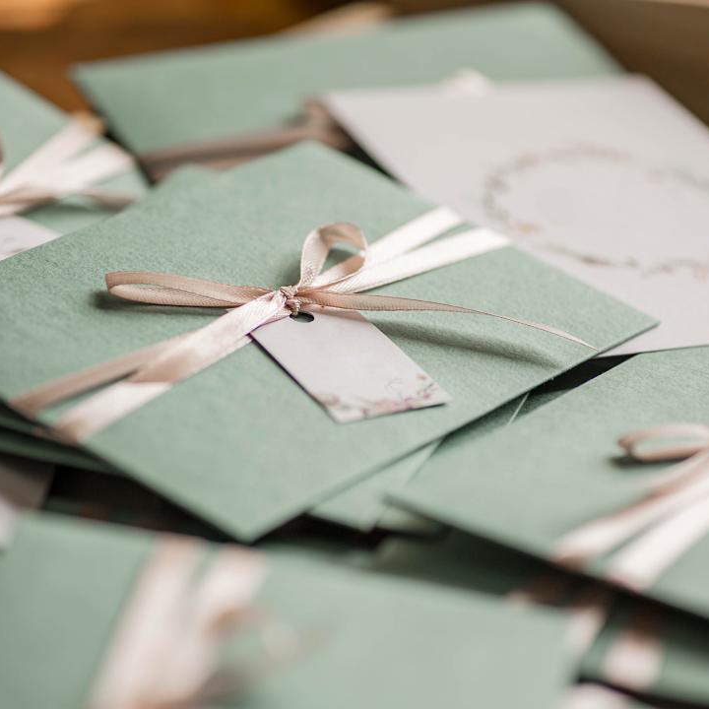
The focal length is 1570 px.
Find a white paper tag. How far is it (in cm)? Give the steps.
Position in the image: (348, 365)
Endpoints: (257, 328), (442, 403)
Size in pixels = √((442 - 257)² + (403 - 328)²) = 200 px
Real size ≈ 4.9 cm
Distance = focal length · real size / size in pixels = 1570 · 4.9 / 200 = 38.5 cm
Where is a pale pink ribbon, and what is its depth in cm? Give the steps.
Position in the image: (263, 311)
Endpoints: (11, 402), (491, 232)
Size in pixels = √((491 - 11)² + (402 - 232)²) = 509 px
Real size ≈ 12.7 cm
Distance = focal length · real size / size in pixels = 1570 · 12.7 / 509 = 39.2 cm
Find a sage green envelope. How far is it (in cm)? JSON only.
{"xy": [254, 393], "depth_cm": 37.7}
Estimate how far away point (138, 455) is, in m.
0.357
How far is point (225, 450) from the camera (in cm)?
36.2
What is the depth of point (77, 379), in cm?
36.6
